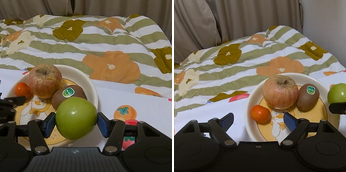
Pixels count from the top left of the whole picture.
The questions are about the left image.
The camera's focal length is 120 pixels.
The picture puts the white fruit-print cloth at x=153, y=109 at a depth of 22.5 cm.
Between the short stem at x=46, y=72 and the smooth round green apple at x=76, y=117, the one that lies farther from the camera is the short stem.
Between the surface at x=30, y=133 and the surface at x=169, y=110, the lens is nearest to the surface at x=30, y=133.
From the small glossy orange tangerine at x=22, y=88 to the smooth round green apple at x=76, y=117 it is 17.3 cm.
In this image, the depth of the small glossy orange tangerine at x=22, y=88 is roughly 23.0 cm.
